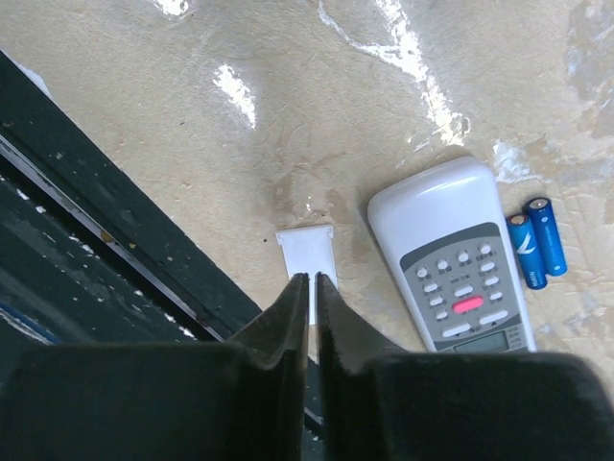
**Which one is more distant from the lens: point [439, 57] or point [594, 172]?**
For point [439, 57] versus point [594, 172], the deeper object is point [594, 172].

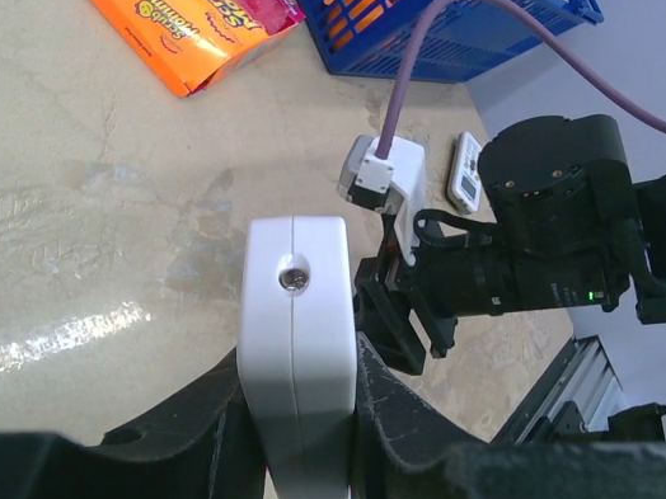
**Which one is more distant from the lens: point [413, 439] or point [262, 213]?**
For point [413, 439] versus point [262, 213], the deeper object is point [262, 213].

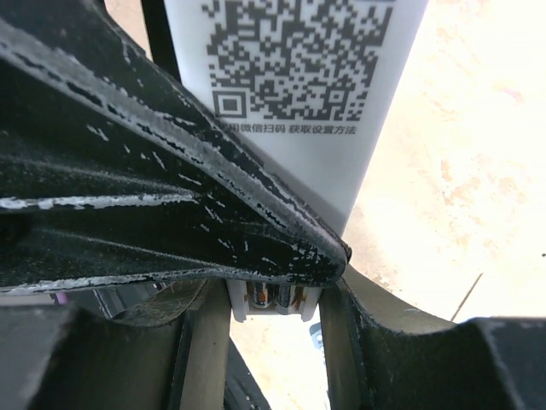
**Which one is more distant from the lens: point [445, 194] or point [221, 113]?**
For point [445, 194] versus point [221, 113], the deeper object is point [445, 194].

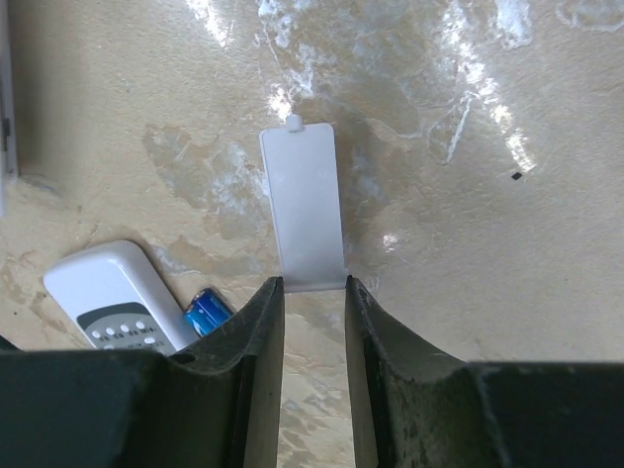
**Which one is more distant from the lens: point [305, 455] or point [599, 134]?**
For point [305, 455] versus point [599, 134], the deeper object is point [305, 455].

